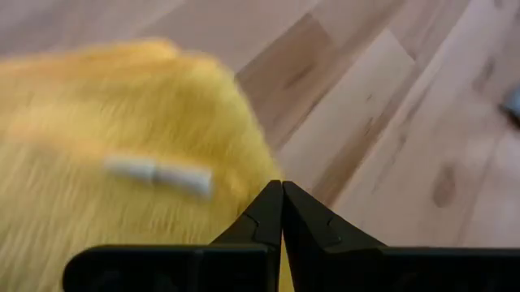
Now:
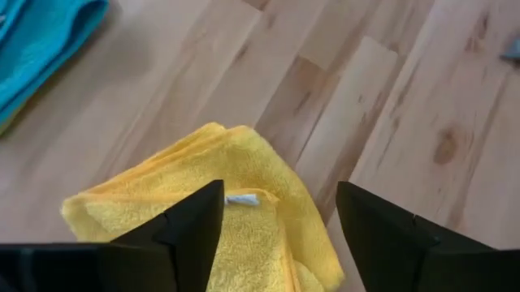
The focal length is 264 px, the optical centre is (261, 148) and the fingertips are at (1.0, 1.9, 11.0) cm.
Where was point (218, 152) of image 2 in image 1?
[161, 88]
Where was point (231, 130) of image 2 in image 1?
[192, 58]
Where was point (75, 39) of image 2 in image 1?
out of view
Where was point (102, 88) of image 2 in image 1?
out of view
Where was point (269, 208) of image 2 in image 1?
[227, 207]
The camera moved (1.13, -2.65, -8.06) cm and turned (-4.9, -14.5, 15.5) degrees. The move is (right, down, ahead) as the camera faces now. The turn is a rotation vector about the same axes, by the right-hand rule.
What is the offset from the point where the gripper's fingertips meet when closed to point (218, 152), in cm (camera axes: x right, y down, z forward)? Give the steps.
Match in image 1: (161, 88)
Lens distortion: small
Corrected for the turn = (161, 88) rotated by (4.9, 14.5, -15.5) degrees = (216, 88)
Parallax in y = 88 − 152 = -64 px
Pixels from centre = 88 − 148 = -60 px
Depth = (focal length × move down − pixels from centre × move ahead) ÷ parallax = (264 × (-2.65) − (-60) × (-8.06)) ÷ (-64) = (-699.6 − 483.6) ÷ (-64) = -1183.2 ÷ (-64) = 18.5 cm
Right of the camera = (x − centre x) × depth ÷ focal length = (218 − 261) × 18.5 ÷ 264 = -3.0 cm
Down from the camera = (y − centre y) × depth ÷ focal length = (152 − 148) × 18.5 ÷ 264 = 0.3 cm
From the fingertips = (right, down, depth) − fingertips = (-3.0, 0.3, 18.5) − (1.0, 1.9, 11.0) = (-4.0, -1.6, 7.5) cm
Between the fingers? no
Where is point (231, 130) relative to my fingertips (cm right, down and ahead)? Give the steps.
Match in image 1: (192, 58)
Lens distortion: small
Corrected for the turn = (192, 58) rotated by (4.9, 14.5, -15.5) degrees = (235, 50)
Parallax in y = 50 − 130 = -80 px
Pixels from centre = 50 − 148 = -98 px
Depth = (focal length × move down − pixels from centre × move ahead) ÷ parallax = (264 × (-2.65) − (-98) × (-8.06)) ÷ (-80) = (-699.6 − 789.88) ÷ (-80) = -1489.48 ÷ (-80) = 18.6 cm
Right of the camera = (x − centre x) × depth ÷ focal length = (231 − 261) × 18.6 ÷ 264 = -2.1 cm
Down from the camera = (y − centre y) × depth ÷ focal length = (130 − 148) × 18.6 ÷ 264 = -1.3 cm
From the fingertips = (right, down, depth) − fingertips = (-2.1, -1.3, 18.6) − (1.0, 1.9, 11.0) = (-3.1, -3.2, 7.6) cm
Between the fingers? no
